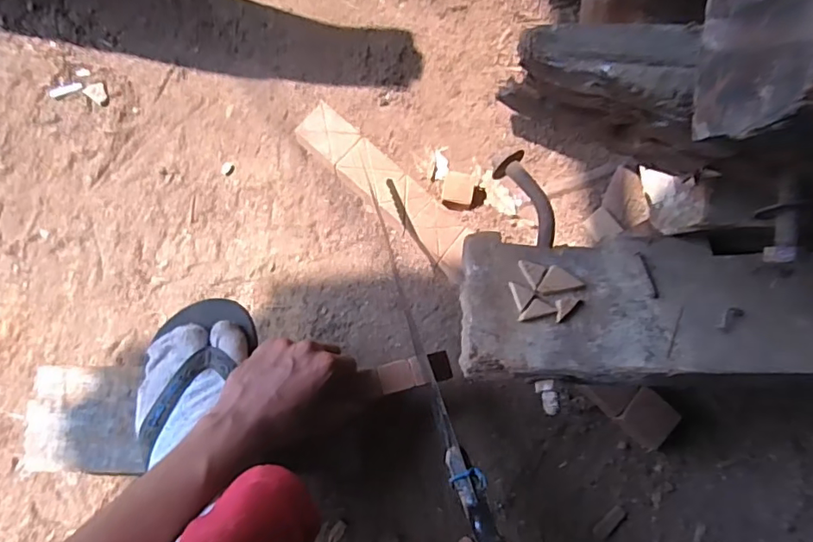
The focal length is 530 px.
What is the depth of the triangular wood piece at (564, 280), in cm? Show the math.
Endpoints: (537, 286), (585, 286)
Actual span ≈ 3.7 cm
Span in pixels = 585 - 537 = 48 px
Distance = focal length · actual span / span in pixels = 530 · 3.7 / 48 = 40.9 cm
